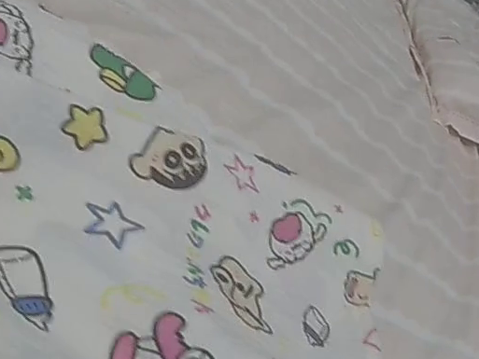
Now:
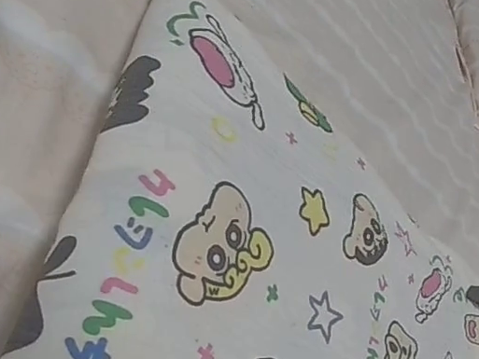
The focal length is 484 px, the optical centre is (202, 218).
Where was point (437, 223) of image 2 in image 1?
[371, 203]
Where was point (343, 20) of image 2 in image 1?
[247, 22]
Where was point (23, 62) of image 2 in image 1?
out of view
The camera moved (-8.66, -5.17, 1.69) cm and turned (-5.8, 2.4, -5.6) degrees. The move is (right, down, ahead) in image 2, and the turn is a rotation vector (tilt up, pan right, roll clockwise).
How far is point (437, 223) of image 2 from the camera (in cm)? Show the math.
Match in image 1: (371, 203)
Lens distortion: too large to triangulate
Depth by eye ≈ 46.9 cm
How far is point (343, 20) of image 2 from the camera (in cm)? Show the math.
Match in image 1: (247, 22)
Lens distortion: too large to triangulate
Depth by eye ≈ 43.6 cm
